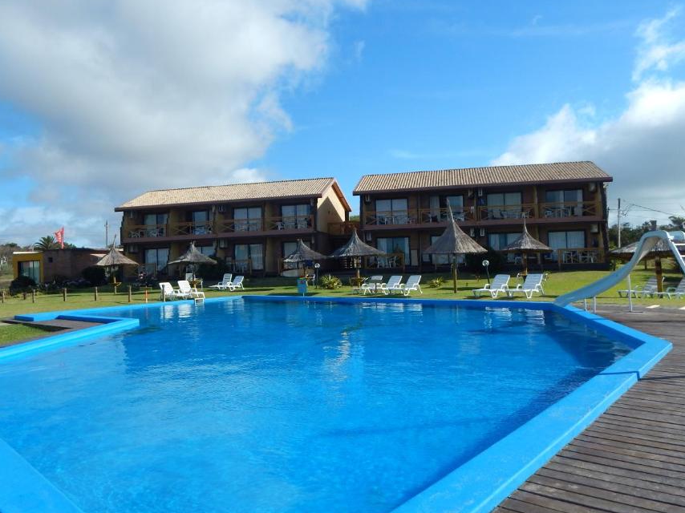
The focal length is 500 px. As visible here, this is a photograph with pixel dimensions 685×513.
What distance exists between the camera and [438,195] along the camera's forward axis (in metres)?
30.3

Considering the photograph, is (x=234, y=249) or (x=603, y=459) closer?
(x=603, y=459)

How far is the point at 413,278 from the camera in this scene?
2220cm

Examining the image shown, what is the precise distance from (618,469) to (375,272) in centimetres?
2520

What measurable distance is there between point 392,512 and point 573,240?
2852 centimetres

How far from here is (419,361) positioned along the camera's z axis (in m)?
9.95

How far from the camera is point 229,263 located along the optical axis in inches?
1241

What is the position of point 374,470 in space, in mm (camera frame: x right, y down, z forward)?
(319, 2194, 5200)

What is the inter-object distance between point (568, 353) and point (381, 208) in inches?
857

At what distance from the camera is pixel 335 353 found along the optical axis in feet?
35.5

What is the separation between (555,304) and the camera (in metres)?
15.6

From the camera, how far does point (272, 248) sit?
104 ft

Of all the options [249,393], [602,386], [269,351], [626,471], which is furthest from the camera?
[269,351]

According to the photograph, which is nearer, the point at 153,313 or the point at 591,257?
the point at 153,313

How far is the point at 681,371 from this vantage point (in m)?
6.83

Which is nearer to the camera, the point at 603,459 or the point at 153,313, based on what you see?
the point at 603,459

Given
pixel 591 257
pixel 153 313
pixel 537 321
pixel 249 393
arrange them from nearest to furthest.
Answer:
1. pixel 249 393
2. pixel 537 321
3. pixel 153 313
4. pixel 591 257

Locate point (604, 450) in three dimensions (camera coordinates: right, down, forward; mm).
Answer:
(2140, 1593, 4233)

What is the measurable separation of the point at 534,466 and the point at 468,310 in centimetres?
1388

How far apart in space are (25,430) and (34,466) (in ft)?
4.50

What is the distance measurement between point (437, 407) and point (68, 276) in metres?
31.5

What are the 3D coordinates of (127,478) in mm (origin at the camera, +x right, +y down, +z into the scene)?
(-2181, 2259, 5032)

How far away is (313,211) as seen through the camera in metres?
31.0
